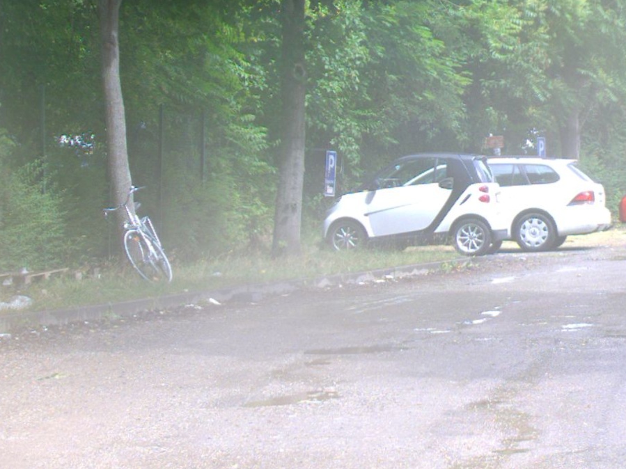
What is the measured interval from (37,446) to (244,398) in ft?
7.52

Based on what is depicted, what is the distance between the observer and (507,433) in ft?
41.5

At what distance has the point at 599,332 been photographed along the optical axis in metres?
18.5

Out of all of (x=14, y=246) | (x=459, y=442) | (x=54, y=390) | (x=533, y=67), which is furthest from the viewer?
(x=533, y=67)

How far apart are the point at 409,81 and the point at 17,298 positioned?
23443 mm

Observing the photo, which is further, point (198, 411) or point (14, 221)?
point (14, 221)

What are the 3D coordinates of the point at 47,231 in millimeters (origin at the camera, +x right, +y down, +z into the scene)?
(-2706, -36, 24367)

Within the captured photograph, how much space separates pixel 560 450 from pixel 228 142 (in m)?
23.0

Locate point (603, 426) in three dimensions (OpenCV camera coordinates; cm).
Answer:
(158, 104, 1297)

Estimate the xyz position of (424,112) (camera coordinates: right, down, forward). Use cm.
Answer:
(202, -221, 4322)

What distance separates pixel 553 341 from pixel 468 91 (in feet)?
85.1

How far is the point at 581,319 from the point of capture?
65.8ft

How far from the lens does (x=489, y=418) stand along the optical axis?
13406mm

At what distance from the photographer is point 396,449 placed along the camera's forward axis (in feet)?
40.1

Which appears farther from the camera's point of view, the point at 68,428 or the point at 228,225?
the point at 228,225

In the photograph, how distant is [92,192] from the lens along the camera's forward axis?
2633cm

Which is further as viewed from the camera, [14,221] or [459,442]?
[14,221]

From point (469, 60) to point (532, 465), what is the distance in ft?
96.3

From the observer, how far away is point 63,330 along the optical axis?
19.8m

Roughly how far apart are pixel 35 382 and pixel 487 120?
102 feet

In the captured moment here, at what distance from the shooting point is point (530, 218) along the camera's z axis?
37.1 m

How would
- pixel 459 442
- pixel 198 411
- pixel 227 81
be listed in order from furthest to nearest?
pixel 227 81
pixel 198 411
pixel 459 442

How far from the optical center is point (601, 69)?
156 feet
